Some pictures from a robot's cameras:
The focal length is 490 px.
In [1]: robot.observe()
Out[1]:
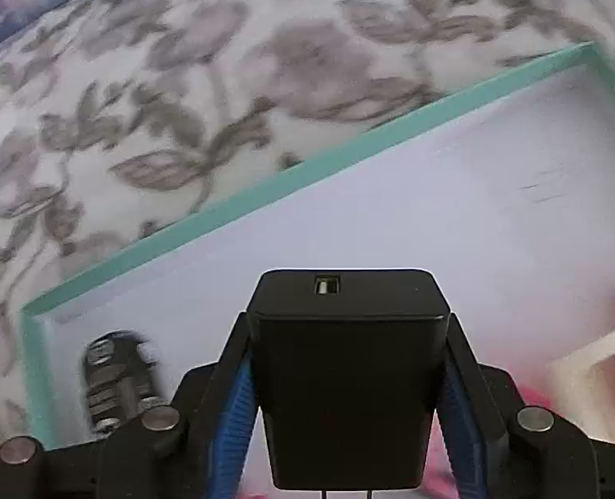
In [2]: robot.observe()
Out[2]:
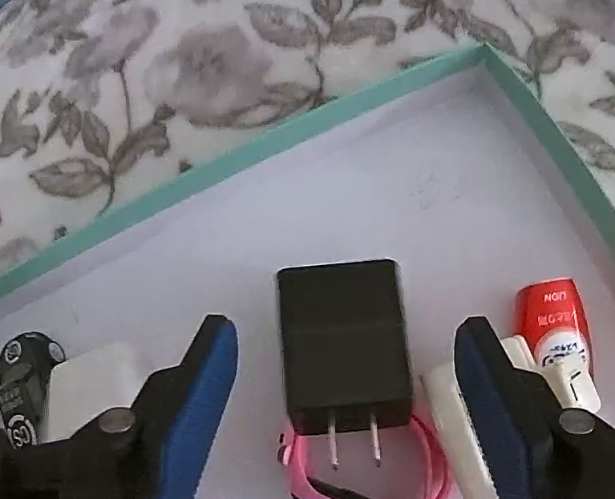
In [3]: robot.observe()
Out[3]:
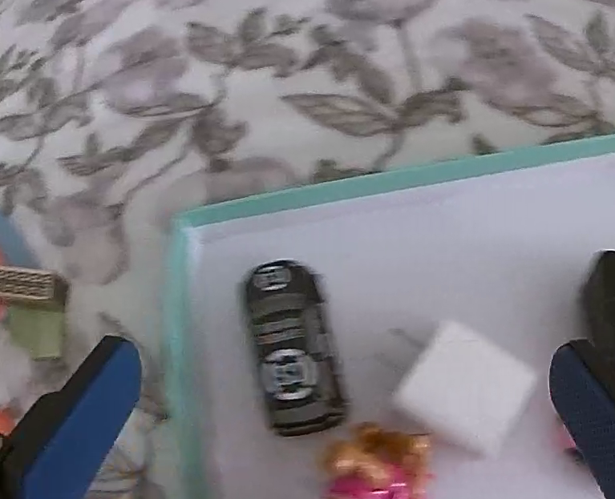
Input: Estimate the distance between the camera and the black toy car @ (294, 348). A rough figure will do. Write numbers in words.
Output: Seven inches.
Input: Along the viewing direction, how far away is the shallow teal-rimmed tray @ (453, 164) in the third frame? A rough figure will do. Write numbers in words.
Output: Eight inches.
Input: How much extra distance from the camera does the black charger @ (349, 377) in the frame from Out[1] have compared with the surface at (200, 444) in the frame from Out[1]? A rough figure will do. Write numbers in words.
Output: One inch.
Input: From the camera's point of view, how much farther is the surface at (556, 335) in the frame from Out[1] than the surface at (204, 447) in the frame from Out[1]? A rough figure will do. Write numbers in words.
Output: Four inches.
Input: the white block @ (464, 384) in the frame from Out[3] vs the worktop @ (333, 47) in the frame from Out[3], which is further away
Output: The worktop.
